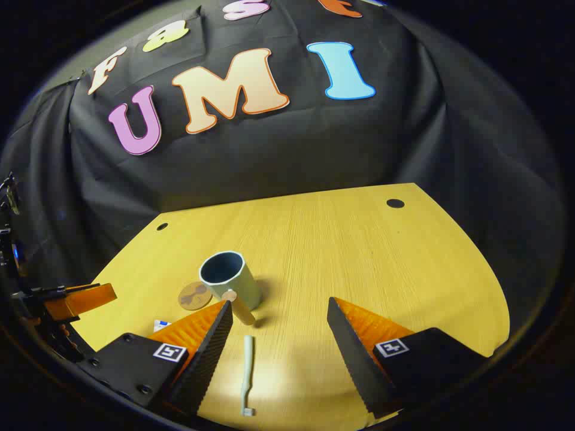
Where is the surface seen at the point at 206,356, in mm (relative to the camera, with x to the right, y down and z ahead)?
(-41, 83, 67)

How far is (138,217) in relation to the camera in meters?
0.69

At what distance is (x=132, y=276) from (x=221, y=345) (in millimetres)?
471

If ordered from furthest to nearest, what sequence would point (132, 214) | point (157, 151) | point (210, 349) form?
1. point (132, 214)
2. point (157, 151)
3. point (210, 349)

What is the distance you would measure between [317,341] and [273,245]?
0.24 meters

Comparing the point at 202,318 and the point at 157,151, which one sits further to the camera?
the point at 157,151

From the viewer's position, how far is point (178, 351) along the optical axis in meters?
0.06

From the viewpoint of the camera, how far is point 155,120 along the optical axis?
19.53 inches

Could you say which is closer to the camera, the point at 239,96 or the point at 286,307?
the point at 286,307

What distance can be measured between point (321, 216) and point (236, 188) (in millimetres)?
348

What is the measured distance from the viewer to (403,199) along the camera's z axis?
447mm

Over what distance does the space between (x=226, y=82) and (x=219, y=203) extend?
50.1 cm

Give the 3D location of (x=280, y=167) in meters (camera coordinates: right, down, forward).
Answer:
(-0.021, -0.177, 0.606)

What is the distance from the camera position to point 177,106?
487 mm

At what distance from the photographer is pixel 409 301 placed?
0.660ft

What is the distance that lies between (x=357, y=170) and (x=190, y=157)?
0.58 m

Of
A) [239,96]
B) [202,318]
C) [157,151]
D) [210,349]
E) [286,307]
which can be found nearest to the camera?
[210,349]

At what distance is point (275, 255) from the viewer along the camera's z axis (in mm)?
362

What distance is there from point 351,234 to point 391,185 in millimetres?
300

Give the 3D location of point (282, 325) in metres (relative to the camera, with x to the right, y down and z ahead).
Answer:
(-0.005, 0.169, 0.221)

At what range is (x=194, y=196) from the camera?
2.244 feet

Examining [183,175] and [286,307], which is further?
[183,175]

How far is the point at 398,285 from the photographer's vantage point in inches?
9.14
